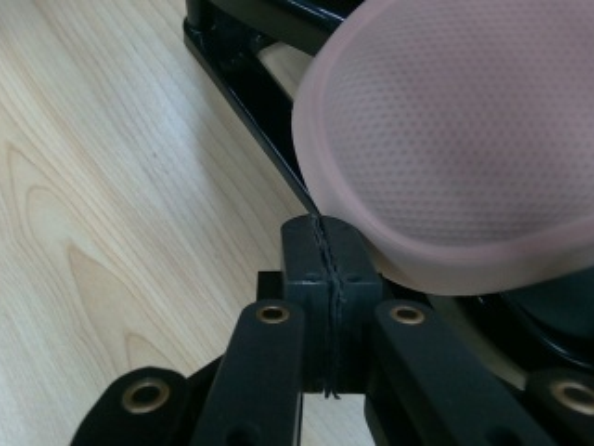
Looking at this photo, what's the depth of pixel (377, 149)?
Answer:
111mm.
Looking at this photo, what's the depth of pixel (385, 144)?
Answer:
110mm.
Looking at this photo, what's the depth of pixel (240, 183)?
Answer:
233mm.
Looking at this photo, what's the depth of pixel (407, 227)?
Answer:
105mm.
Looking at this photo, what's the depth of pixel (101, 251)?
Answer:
210mm.
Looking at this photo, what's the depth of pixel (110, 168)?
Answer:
225mm.
